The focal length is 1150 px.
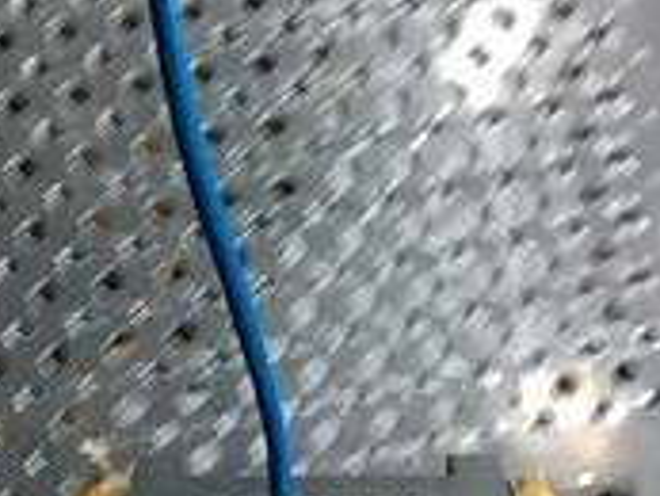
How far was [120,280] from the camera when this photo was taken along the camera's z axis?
1.185 ft

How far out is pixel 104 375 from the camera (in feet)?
1.168

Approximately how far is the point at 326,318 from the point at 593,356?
8.9cm

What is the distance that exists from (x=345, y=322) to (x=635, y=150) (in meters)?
0.112

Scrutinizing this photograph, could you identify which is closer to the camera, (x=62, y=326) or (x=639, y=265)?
(x=62, y=326)

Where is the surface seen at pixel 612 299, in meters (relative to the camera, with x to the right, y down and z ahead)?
(0.093, 0.017, 0.381)

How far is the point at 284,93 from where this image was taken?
0.374 meters

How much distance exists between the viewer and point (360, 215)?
1.224ft

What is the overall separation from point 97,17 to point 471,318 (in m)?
0.153

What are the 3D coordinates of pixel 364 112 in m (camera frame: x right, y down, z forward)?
(0.011, -0.043, 0.376)

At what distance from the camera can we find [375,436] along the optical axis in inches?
14.35

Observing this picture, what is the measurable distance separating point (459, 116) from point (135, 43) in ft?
0.349

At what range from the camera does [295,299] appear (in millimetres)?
367

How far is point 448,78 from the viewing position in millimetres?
381

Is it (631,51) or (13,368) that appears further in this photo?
(631,51)

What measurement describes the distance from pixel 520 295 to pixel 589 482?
6.5 centimetres

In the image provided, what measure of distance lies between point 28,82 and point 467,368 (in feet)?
0.544

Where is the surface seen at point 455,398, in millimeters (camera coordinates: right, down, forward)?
(41, 49, 369)

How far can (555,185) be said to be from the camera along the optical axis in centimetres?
38.2

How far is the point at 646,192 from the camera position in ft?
1.267
